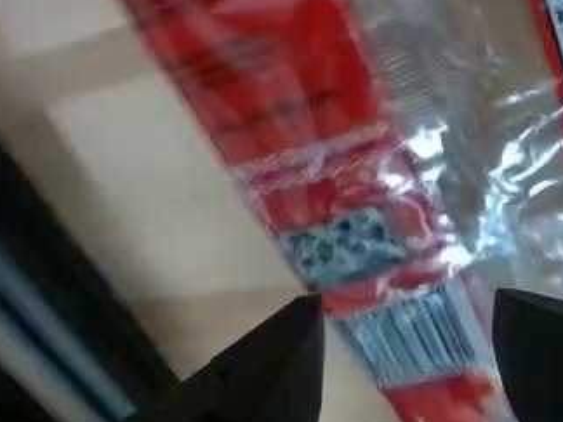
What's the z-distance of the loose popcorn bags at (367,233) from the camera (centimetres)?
about 17.7 centimetres
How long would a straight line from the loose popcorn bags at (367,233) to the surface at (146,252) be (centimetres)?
about 8.3 centimetres
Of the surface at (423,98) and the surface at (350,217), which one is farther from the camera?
the surface at (350,217)
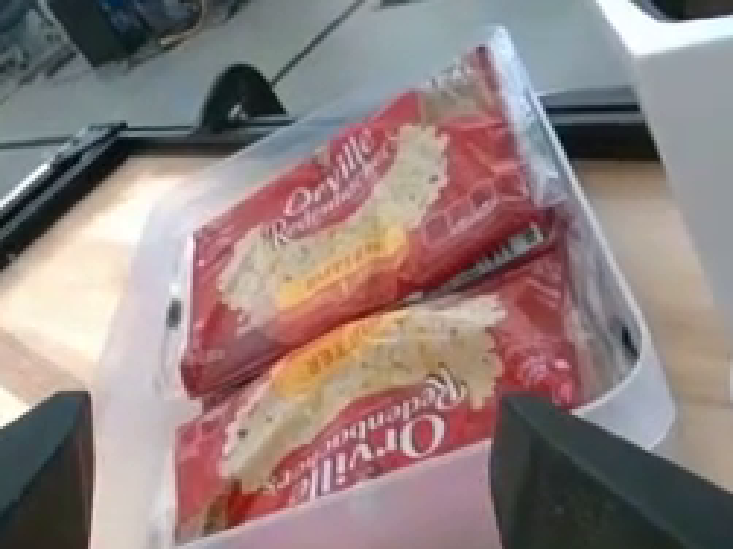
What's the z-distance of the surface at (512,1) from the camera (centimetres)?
about 310.1 centimetres
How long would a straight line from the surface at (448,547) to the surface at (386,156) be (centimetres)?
about 16.9 centimetres
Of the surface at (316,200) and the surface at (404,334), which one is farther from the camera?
the surface at (316,200)
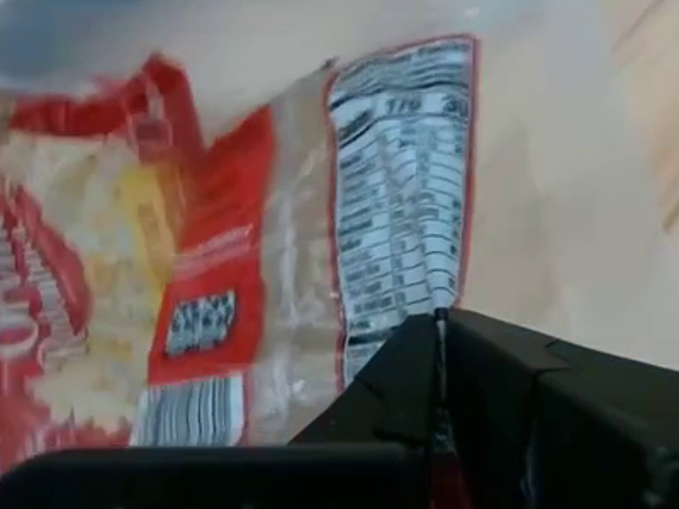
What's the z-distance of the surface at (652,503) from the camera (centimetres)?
about 3.5 centimetres
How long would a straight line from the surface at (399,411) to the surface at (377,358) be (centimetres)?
about 1.7 centimetres
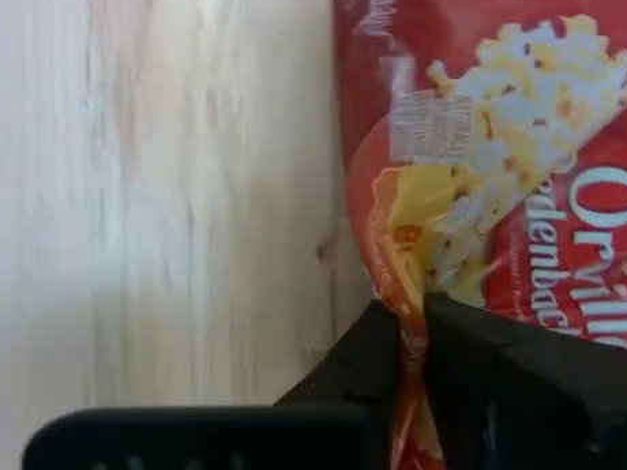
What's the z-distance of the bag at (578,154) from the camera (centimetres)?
about 9.6 centimetres
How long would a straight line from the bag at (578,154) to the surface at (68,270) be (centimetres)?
about 11.9 centimetres
